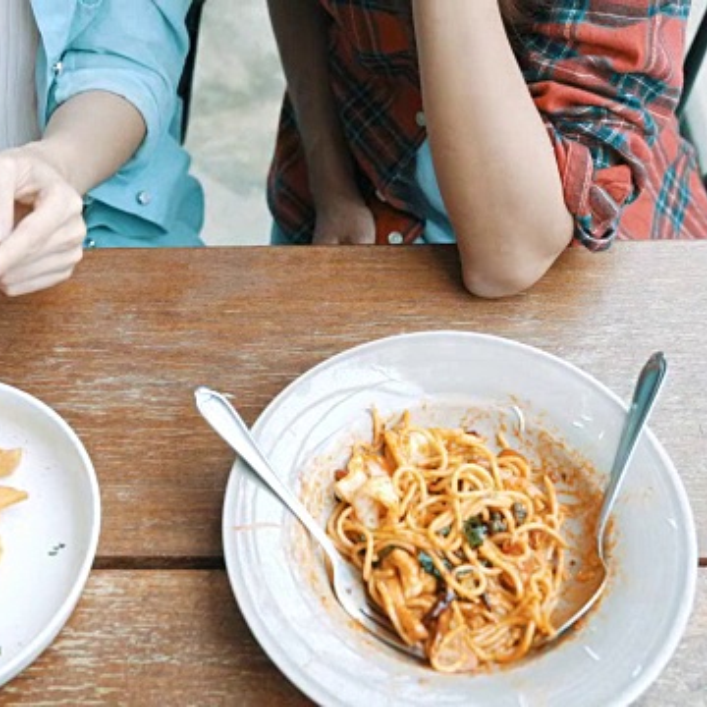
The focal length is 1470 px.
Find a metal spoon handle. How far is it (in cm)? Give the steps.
Position in the image: (256, 458)
Opposite edges: (197, 387), (336, 560)
Size in the image = √((336 - 197)² + (560 - 387)²) = 222 px
Real size ≈ 11.5 cm
Distance = focal length · real size / size in the image = 1470 · 11.5 / 222 = 76.1 cm
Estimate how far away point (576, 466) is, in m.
0.773
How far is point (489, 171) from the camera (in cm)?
85.5
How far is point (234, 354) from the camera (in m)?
0.837
